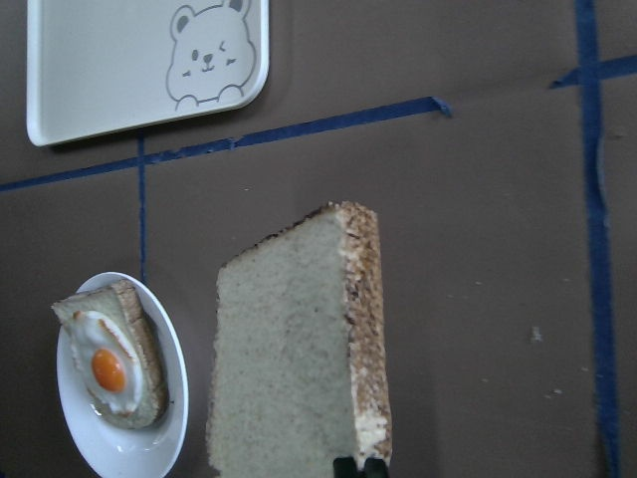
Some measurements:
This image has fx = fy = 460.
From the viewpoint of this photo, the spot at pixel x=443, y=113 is 30.4 centimeters away.
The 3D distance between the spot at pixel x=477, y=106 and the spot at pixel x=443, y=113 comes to 2.2 centimeters.
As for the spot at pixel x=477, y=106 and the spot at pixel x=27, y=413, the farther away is the spot at pixel x=27, y=413.
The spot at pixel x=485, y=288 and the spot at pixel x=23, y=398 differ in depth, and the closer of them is the spot at pixel x=485, y=288.
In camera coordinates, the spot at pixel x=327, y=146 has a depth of 35.3 centimeters.
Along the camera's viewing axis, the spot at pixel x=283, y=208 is 37.4 centimeters out.
